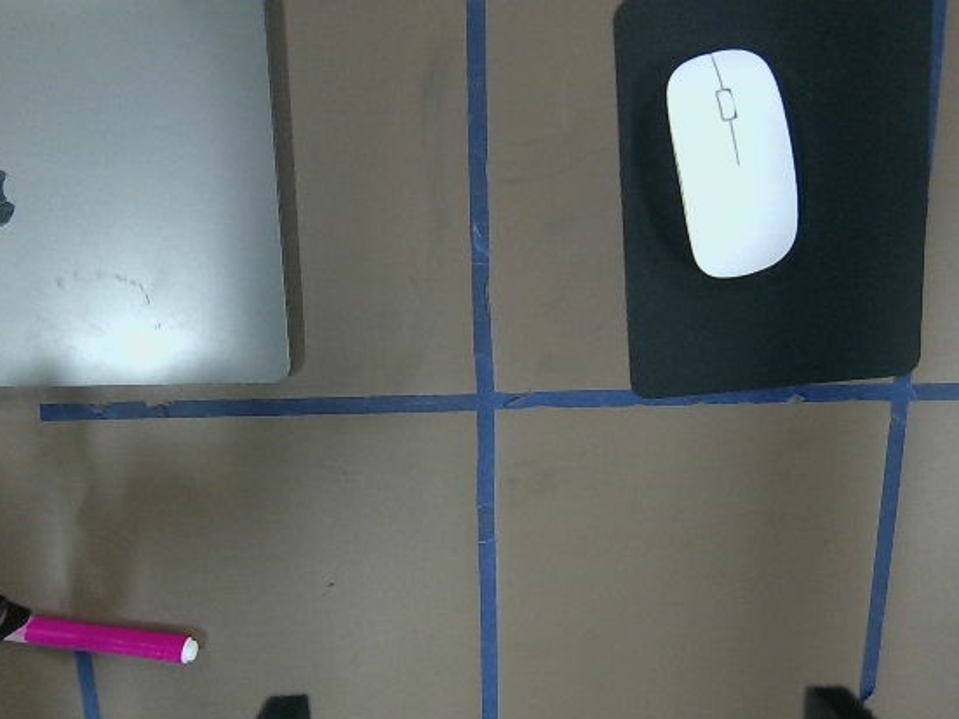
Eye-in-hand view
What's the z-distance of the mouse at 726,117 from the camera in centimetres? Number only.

40.0

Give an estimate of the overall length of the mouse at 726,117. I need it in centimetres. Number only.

11.2

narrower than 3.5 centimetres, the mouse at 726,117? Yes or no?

No

